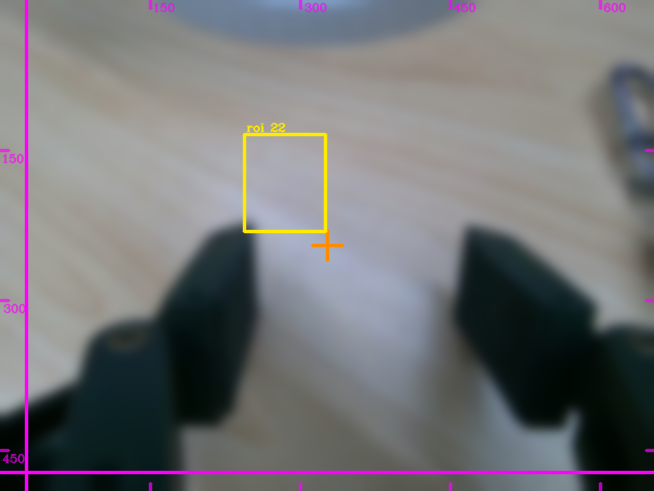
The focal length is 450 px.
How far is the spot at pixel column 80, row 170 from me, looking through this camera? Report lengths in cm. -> Approximately 12.9 cm
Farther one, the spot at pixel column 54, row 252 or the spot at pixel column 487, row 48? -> The spot at pixel column 487, row 48
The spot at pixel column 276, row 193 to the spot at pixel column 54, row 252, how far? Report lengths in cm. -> Approximately 6.1 cm
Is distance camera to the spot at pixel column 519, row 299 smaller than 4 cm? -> No
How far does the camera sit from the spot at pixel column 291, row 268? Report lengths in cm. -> Approximately 11.4 cm
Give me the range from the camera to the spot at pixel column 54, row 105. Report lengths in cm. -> Approximately 14.2 cm
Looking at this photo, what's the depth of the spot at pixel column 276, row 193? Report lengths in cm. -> Approximately 12.6 cm
